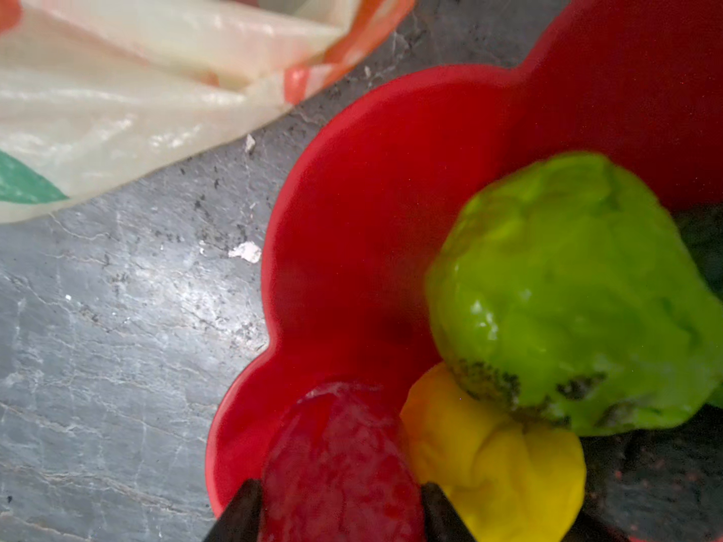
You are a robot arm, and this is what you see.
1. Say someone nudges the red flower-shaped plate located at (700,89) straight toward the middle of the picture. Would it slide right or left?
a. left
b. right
a.
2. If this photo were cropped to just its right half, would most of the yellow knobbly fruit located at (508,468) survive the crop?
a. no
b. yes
b.
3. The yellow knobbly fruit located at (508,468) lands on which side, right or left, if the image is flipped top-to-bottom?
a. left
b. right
b.
